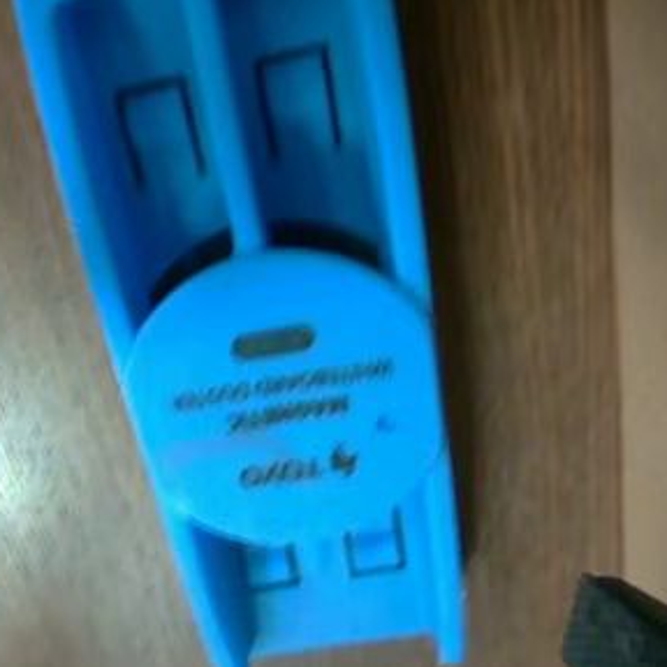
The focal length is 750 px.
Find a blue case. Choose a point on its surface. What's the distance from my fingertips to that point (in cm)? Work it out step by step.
Where the fingertips would meet: at (221, 611), depth ≈ 9.5 cm
Blue case: at (211, 38), depth ≈ 10.9 cm
Forward = object depth - fingertip depth = 10.9 - 9.5 = 1.4 cm
Right of the fingertips ≈ -0.1 cm
Down from the fingertips ≈ -7.8 cm
Straight-line distance = √(forward² + right² + down²) = √(1.4² + (-0.1)² + (-7.8)²) = 7.9 cm
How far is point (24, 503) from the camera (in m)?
0.165
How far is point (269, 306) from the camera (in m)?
0.115
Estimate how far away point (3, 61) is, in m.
0.129
